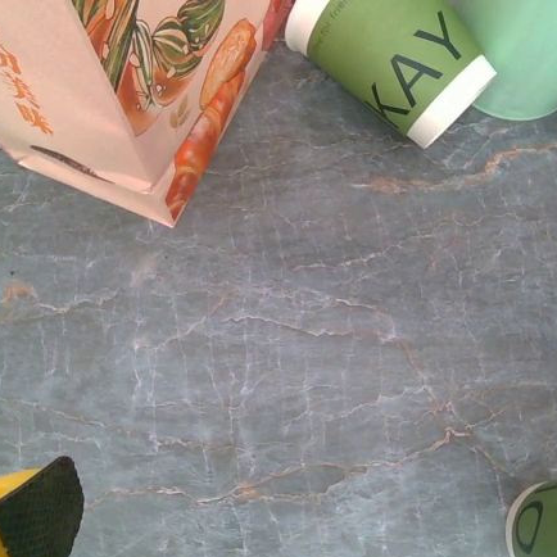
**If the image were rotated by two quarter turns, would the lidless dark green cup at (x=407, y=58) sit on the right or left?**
left

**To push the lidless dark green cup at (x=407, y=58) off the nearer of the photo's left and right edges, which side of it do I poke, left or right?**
left

